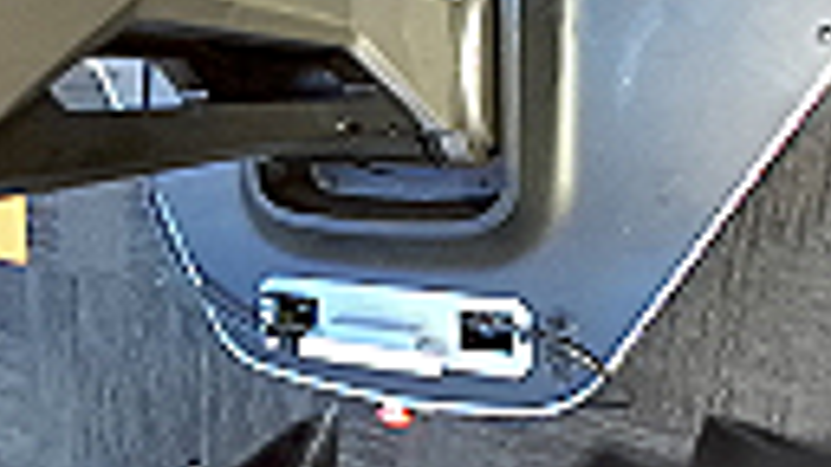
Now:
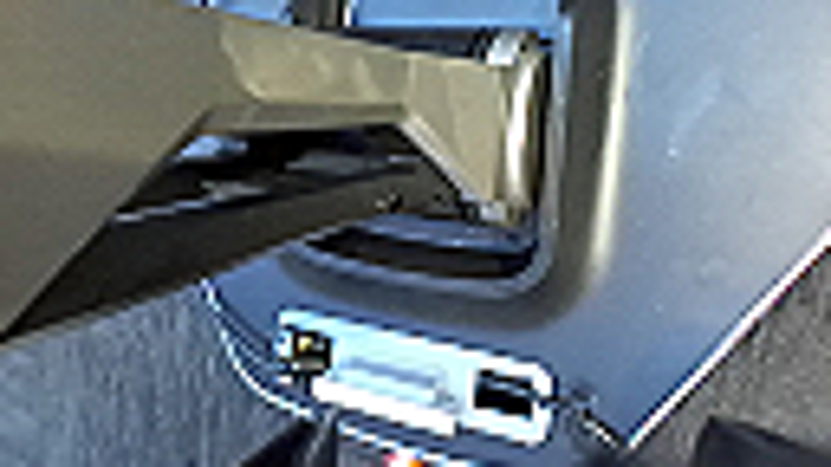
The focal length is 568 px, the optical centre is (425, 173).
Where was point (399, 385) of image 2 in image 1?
[382, 335]
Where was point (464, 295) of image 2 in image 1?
[438, 240]
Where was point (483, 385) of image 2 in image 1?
[466, 327]
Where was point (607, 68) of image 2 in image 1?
[555, 3]
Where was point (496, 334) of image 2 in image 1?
[473, 274]
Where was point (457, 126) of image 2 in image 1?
[409, 53]
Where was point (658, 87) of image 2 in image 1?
[606, 17]
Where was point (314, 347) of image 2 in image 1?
[299, 309]
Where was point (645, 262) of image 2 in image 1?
[609, 187]
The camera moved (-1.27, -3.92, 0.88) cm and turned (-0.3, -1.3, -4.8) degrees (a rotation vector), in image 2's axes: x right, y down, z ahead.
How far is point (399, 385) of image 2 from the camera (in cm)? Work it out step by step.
Same point in image 1: (382, 335)
Lens distortion: small
Corrected for the turn = (382, 335) rotated by (0.3, 1.3, 4.8) degrees = (382, 328)
Parallax in y = 328 - 385 = -57 px
Pixels from centre = 328 - 173 = 155 px
Depth = (focal length * move down - pixels from centre * move ahead) / parallax = (568 * (-3.92) - 155 * 0.88) / (-57) = (-2226.56 - 136.4) / (-57) = -2362.96 / (-57) = 41.5 cm
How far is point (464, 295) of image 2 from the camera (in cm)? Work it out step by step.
Same point in image 1: (438, 240)
Lens distortion: small
Corrected for the turn = (438, 240) rotated by (0.3, 1.3, 4.8) degrees = (445, 238)
Parallax in y = 238 - 295 = -57 px
Pixels from centre = 238 - 173 = 65 px
Depth = (focal length * move down - pixels from centre * move ahead) / parallax = (568 * (-3.92) - 65 * 0.88) / (-57) = (-2226.56 - 57.2) / (-57) = -2283.76 / (-57) = 40.1 cm
